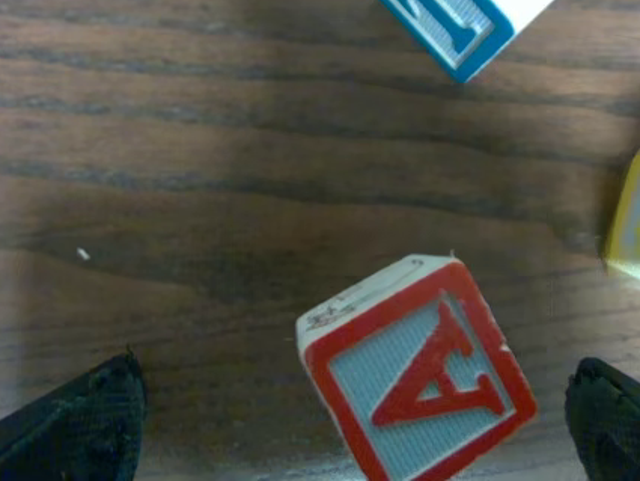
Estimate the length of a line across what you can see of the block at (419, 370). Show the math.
Actual size ≈ 2.9 cm
Edges: (333, 418), (498, 328)
Size in the image = √((498 - 333)² + (418 - 328)²) = 188 px
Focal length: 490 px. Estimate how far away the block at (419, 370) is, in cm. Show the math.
Depth = focal length · actual size / size in the image = 490 · 2.9 / 188 = 7.6 cm
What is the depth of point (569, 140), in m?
0.12
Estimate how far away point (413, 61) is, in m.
0.11
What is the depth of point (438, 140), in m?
0.11
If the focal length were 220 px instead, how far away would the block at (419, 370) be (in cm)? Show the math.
Depth = focal length · actual size / size in the image = 220 · 2.9 / 188 = 3.4 cm
